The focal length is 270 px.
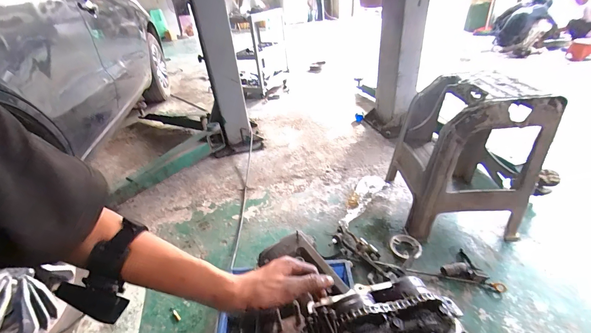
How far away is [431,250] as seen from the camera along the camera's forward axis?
46.18 inches

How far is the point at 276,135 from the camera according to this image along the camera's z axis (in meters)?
2.118

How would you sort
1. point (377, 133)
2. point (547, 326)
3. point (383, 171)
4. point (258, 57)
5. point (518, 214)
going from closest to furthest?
point (547, 326)
point (518, 214)
point (383, 171)
point (377, 133)
point (258, 57)

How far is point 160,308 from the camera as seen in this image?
101.4 centimetres

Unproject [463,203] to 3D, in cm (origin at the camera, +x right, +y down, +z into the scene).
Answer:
(67.7, 15.0, 109.9)

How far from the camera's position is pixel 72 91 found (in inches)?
51.35

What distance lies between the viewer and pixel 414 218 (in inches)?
46.29

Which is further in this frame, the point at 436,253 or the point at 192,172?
the point at 192,172

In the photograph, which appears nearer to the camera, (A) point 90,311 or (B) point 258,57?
(A) point 90,311

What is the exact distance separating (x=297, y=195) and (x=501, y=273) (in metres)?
0.929

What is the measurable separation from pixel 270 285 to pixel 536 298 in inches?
44.31

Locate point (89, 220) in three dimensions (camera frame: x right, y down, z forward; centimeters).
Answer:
(-19.1, 5.0, 25.4)

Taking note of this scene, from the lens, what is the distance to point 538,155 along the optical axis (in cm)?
99.9

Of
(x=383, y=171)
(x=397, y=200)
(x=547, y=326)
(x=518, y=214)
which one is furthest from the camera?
(x=383, y=171)

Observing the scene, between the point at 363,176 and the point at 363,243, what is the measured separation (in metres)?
0.523

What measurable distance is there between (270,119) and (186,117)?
68.4 centimetres

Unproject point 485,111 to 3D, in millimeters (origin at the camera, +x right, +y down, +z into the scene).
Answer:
(634, -182, 911)

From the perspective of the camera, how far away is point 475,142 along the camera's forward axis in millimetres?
1452

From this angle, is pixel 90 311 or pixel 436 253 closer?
pixel 90 311

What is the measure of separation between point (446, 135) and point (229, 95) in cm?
129.2

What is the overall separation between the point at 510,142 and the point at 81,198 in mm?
1721

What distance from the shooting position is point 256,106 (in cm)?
264.4

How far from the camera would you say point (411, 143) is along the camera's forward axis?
1.315m
